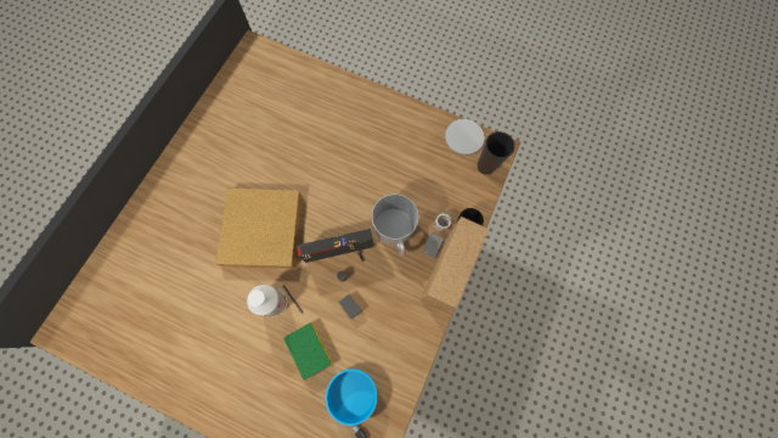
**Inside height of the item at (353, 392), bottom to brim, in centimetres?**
approximately 4 centimetres

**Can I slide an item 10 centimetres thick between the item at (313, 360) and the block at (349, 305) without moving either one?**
nope

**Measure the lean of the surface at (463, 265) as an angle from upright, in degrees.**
approximately 90 degrees

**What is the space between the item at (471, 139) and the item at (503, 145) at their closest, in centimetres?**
approximately 2 centimetres

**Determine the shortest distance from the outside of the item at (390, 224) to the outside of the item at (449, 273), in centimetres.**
approximately 7 centimetres

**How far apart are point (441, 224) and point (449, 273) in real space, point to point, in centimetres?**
approximately 19 centimetres

